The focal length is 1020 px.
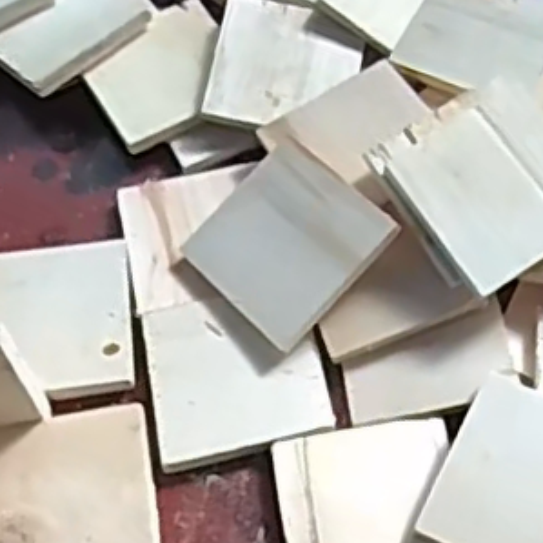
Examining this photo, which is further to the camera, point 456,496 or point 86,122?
point 86,122

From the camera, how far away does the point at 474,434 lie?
493 mm

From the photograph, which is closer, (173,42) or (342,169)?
(342,169)

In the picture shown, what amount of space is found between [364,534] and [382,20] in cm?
31.5

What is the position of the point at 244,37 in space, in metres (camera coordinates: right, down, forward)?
(-0.016, -0.143, 0.630)

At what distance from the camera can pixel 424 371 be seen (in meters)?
0.534

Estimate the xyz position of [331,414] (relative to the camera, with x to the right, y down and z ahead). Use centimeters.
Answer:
(3.1, 7.5, 52.7)

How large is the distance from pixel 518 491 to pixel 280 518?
0.384 ft

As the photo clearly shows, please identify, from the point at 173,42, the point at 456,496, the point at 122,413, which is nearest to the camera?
the point at 456,496

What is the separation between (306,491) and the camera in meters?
0.505

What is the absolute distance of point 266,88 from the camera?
2.027 ft

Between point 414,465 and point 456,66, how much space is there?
248mm

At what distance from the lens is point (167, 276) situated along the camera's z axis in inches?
22.67

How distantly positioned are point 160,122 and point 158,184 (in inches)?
1.88

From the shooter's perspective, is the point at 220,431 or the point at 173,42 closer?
the point at 220,431

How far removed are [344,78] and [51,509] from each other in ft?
0.995

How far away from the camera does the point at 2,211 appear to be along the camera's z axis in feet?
2.032

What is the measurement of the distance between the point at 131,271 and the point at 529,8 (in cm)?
28.9

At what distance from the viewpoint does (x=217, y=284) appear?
561 mm

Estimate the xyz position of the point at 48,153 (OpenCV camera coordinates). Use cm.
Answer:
(-13.6, -7.3, 64.4)

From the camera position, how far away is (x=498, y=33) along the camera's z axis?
612 mm

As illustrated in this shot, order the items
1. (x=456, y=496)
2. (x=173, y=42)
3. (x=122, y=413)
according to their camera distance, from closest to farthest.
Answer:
(x=456, y=496) < (x=122, y=413) < (x=173, y=42)

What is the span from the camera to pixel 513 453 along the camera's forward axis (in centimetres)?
48.6
